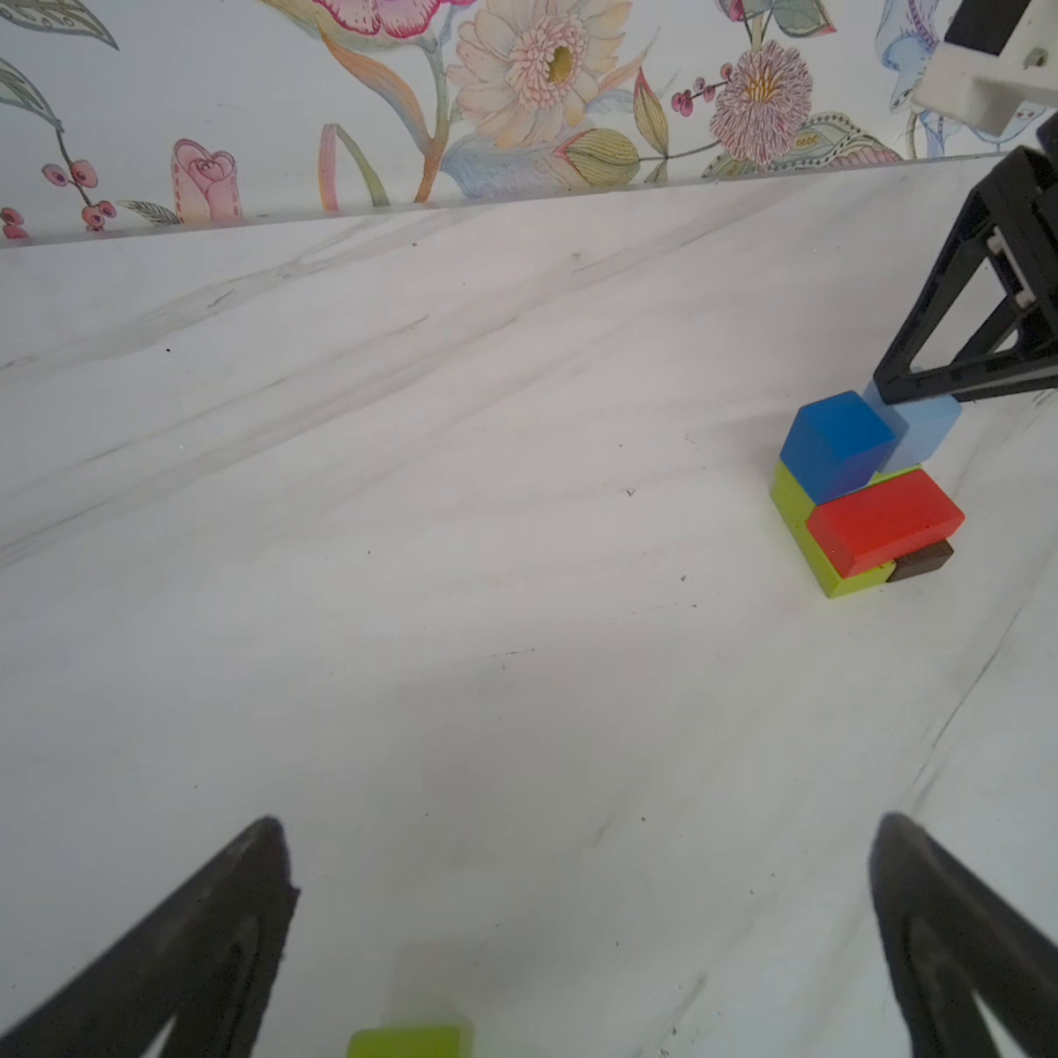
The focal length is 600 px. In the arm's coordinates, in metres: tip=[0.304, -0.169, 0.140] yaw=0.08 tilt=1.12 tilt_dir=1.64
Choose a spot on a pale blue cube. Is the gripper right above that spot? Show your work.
Pale blue cube: at (927, 430)
Where the gripper would land: (565, 934)
Gap right in the picture ≈ 0.157 m
Gap up in the picture ≈ 0.166 m
Picture right, in the arm's axes = (cos(yaw), sin(yaw)) = (cos(0.08), sin(0.08)) = (0.997, 0.080)
Picture up, in the arm's axes = (-sin(yaw), cos(yaw)) = (-0.080, 0.997)
Move = gap right · picture right + gap up · picture up = 0.157 · (0.997, 0.080) + 0.166 · (-0.080, 0.997) = (0.143, 0.178) m
Target = tip + move = (0.304, -0.169) + (0.143, 0.178) = (0.447, 0.009) m
Distance to move = √(0.143² + 0.178²) = 0.228 m
Lined up (within 0.02 m)? 0.228 ≥ 0.02, so no
